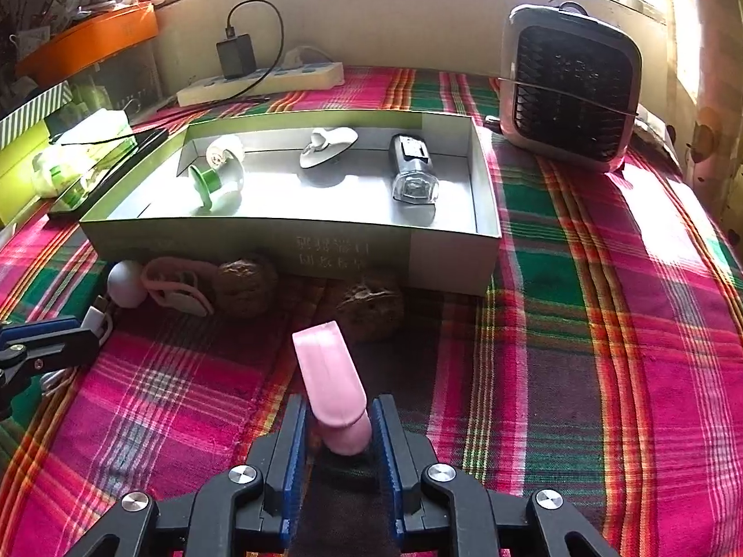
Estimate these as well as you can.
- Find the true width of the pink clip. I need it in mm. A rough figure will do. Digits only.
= 18
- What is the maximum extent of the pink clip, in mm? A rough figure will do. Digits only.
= 48
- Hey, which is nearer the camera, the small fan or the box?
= box
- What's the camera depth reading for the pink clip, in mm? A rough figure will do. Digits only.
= 113
